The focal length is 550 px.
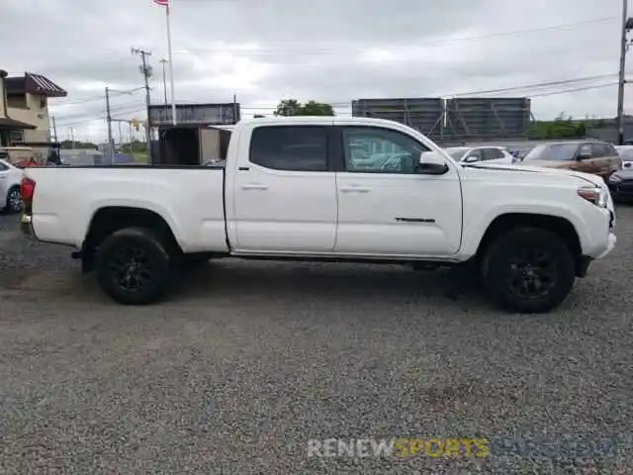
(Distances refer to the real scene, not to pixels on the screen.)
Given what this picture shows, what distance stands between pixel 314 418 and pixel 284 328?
65.3 inches

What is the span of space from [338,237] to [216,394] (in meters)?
2.17

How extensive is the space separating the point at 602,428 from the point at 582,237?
2.40 meters

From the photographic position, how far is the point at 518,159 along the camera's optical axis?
64.9ft

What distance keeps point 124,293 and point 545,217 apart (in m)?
4.21

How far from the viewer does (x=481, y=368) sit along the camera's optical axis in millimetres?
4039

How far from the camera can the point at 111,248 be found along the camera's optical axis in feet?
18.3

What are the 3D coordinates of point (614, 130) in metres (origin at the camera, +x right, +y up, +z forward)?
(25.25, 9.09, 46.72)

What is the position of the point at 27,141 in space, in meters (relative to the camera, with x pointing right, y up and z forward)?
(-19.88, 6.63, 37.91)

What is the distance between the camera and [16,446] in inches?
120

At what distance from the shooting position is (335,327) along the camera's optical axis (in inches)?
195

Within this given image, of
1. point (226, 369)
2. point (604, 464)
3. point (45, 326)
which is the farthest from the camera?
point (45, 326)

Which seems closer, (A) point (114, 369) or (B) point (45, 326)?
(A) point (114, 369)

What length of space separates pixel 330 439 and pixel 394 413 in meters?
0.50

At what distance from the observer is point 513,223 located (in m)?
5.35

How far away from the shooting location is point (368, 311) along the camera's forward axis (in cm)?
539

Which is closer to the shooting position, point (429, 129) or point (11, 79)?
point (429, 129)

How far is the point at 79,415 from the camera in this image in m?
3.39

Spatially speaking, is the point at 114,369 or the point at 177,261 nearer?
the point at 114,369

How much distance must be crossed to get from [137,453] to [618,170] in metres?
15.0

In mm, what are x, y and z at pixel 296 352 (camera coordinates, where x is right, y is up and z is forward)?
(-160, -910, 4355)

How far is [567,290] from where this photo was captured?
5.26 meters

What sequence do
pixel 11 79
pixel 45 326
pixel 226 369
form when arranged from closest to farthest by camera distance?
1. pixel 226 369
2. pixel 45 326
3. pixel 11 79
